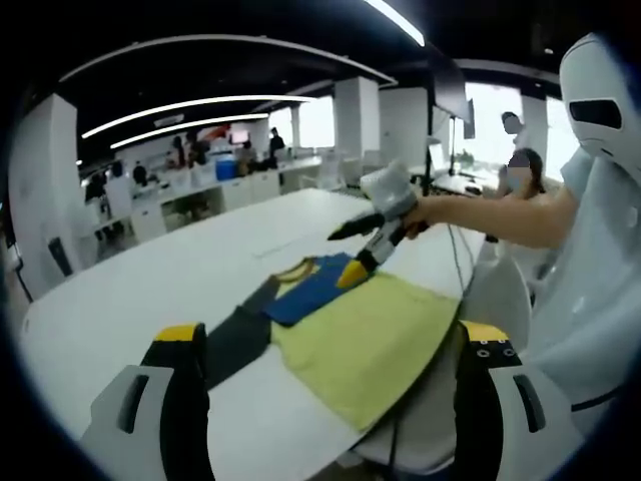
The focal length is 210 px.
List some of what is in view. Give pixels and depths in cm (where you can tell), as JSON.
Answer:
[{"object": "white table", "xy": [151, 290], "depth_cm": 48.8}, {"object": "tan collar", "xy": [294, 269], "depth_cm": 60.6}, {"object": "cable", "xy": [458, 256]}, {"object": "dark grey sleeve", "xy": [240, 336], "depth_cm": 38.0}]

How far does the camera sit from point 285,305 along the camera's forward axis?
465 mm

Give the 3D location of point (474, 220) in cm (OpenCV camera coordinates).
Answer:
(23.8, -2.3, 29.1)

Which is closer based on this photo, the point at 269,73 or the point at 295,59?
the point at 295,59

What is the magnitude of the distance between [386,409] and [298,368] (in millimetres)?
165

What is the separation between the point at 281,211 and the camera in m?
1.089

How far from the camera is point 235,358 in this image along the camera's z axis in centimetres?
32.8

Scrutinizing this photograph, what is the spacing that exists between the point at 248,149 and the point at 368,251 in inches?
197.72

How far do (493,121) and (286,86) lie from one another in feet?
15.691

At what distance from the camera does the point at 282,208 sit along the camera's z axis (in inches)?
44.44

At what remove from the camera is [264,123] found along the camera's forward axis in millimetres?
6149

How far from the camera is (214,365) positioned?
0.304 m

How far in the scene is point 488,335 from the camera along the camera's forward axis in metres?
0.078

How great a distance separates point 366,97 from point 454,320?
4.819 metres

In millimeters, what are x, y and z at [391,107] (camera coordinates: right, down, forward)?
(1528, -3157, 4433)

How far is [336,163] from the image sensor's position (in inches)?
108.48

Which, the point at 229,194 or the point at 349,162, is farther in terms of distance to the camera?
the point at 349,162

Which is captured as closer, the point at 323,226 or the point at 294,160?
the point at 323,226
